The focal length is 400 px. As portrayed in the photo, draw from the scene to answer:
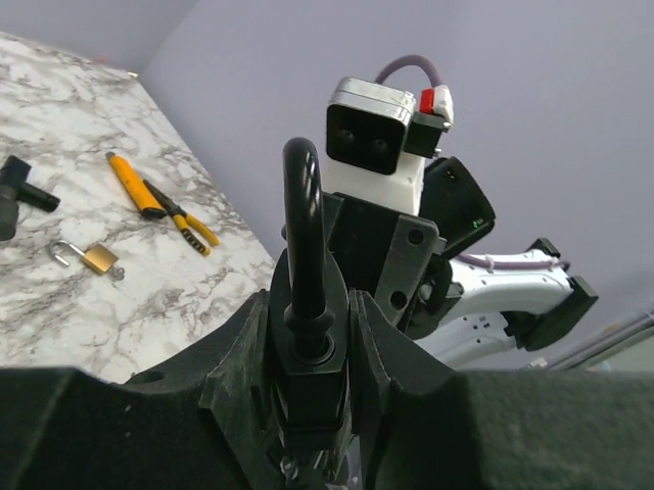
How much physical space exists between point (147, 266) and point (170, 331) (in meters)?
0.103

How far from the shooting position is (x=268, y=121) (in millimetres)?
850

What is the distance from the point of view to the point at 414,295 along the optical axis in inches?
8.15

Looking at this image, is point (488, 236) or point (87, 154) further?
point (488, 236)

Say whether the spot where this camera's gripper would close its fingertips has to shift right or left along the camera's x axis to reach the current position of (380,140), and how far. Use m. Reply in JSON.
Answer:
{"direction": "right", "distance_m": 0.032}

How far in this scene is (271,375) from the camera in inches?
4.48

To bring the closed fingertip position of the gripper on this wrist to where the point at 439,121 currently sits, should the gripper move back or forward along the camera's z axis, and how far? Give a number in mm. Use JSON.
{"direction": "forward", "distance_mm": 51}

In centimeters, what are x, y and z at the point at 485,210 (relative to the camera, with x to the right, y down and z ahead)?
(10.6, -2.7, 27.4)

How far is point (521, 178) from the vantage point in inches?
29.01

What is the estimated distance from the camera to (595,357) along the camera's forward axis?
28.65 inches

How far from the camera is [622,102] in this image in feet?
2.203

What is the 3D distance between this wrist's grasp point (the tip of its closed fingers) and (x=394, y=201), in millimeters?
98

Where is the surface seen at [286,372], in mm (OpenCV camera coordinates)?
(-12, 33, 107)

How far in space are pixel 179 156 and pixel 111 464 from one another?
86.2 cm

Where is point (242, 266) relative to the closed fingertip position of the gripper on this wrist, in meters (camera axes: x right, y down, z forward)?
(-0.159, 0.013, 0.609)

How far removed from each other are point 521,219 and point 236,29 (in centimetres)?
69.5

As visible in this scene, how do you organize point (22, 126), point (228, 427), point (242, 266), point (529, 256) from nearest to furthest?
1. point (228, 427)
2. point (529, 256)
3. point (22, 126)
4. point (242, 266)

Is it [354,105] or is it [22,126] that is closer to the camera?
[354,105]

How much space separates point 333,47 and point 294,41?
0.083 m

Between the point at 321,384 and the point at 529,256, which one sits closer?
the point at 321,384

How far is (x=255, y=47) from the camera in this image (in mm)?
828

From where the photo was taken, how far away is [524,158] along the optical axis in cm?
73.0

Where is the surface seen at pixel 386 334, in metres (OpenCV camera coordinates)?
(0.014, 0.021, 0.100)

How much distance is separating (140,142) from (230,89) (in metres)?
0.234

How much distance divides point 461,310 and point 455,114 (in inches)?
19.23

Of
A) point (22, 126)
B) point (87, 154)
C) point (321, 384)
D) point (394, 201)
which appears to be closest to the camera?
point (321, 384)

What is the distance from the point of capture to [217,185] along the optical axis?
0.877m
